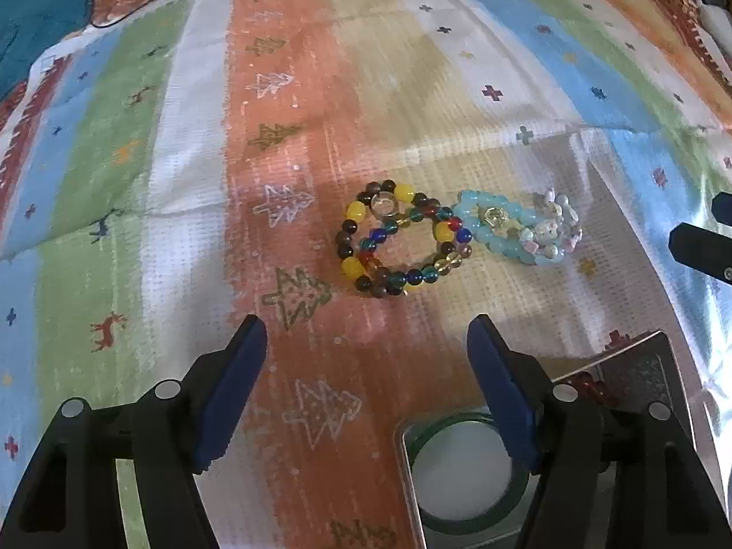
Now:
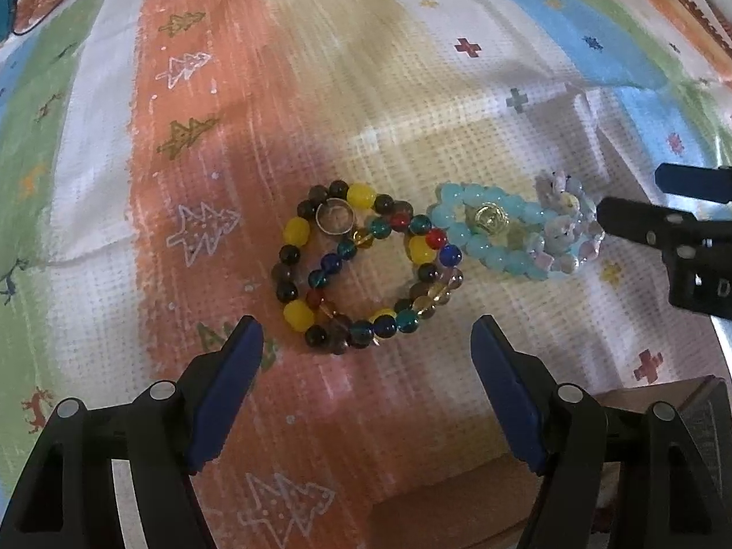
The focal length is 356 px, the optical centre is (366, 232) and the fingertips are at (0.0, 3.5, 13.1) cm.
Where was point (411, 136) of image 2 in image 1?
[444, 155]
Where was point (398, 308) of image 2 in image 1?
[424, 268]
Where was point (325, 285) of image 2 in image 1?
[373, 249]
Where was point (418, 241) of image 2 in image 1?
[442, 225]
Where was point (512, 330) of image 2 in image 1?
[506, 296]
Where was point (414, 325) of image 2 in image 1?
[435, 278]
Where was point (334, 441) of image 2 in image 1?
[368, 362]
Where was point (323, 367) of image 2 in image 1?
[366, 306]
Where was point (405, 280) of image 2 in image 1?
[431, 252]
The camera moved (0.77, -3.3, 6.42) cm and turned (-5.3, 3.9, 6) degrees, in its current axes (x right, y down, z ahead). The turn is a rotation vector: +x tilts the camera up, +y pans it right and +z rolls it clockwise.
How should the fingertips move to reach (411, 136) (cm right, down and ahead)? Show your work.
In image 1: (444, 155)
Lens distortion: small
Corrected for the turn = (444, 155) rotated by (5.3, -3.9, -6) degrees = (410, 114)
Disparity in y = 114 - 136 = -22 px
Pixels from centre = 114 - 232 = -118 px
Depth = (focal length · move down - pixels from centre · move ahead) / disparity = (356 · (-3.3) - (-118) · 6.42) / (-22) = (-1174.8 - (-757.56)) / (-22) = -417.24 / (-22) = 19.0 cm
Right of the camera ≈ 2.5 cm
Down from the camera ≈ -5.3 cm
Offset = (right, down, depth) - fingertips = (2.5, -5.3, 19.0) - (0.0, 3.5, 13.1) = (2.5, -8.8, 5.9) cm
Is that point where the fingertips would close? no
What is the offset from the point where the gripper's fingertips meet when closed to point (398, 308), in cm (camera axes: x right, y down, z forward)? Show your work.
In image 1: (424, 268)
Lens distortion: small
Corrected for the turn = (424, 268) rotated by (5.3, -3.9, -6) degrees = (401, 230)
Disparity in y = 230 - 308 = -78 px
Pixels from centre = 230 - 232 = -2 px
Depth = (focal length · move down - pixels from centre · move ahead) / disparity = (356 · (-3.3) - (-2) · 6.42) / (-78) = (-1174.8 - (-12.84)) / (-78) = -1161.96 / (-78) = 14.9 cm
Right of the camera = (x - centre x) · depth / focal length = (398 - 366) · 14.9 / 356 = 1.3 cm
Down from the camera = (y - centre y) · depth / focal length = (308 - 232) · 14.9 / 356 = 3.2 cm
Offset = (right, down, depth) - fingertips = (1.3, 3.2, 14.9) - (0.0, 3.5, 13.1) = (1.3, -0.3, 1.8) cm
Is that point where the fingertips would close? no
